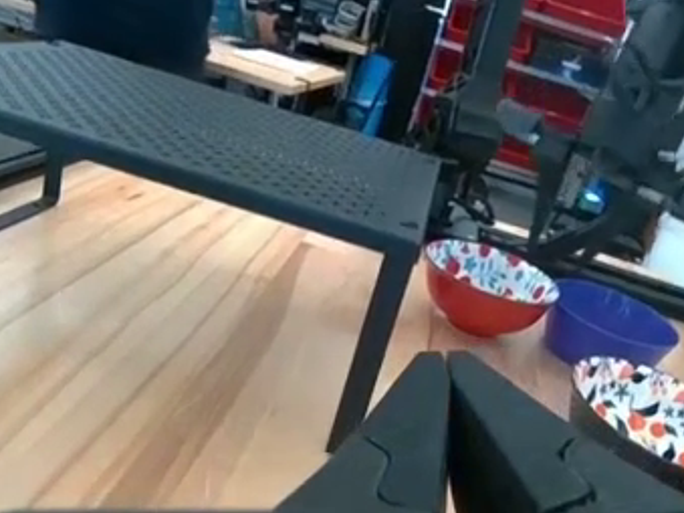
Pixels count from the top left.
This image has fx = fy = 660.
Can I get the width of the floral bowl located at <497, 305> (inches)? Roughly 4.1in.
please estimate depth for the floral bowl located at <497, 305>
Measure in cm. Roughly 53.4cm.
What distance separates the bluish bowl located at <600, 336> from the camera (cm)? Roughly 54.2cm.
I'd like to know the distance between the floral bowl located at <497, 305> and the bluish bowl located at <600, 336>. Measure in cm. Roughly 9.1cm.
